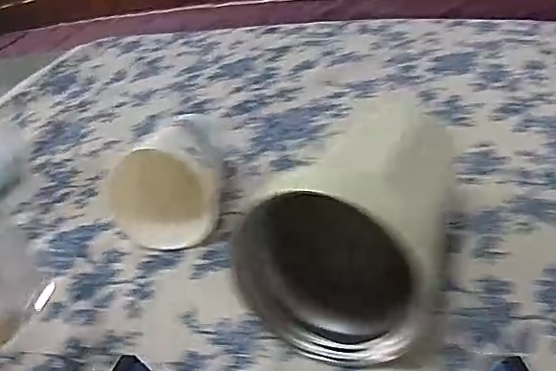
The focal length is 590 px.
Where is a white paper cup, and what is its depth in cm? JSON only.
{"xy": [161, 189], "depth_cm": 35.3}
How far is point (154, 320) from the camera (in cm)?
31.1
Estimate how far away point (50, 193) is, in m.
0.449
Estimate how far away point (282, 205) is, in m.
0.255
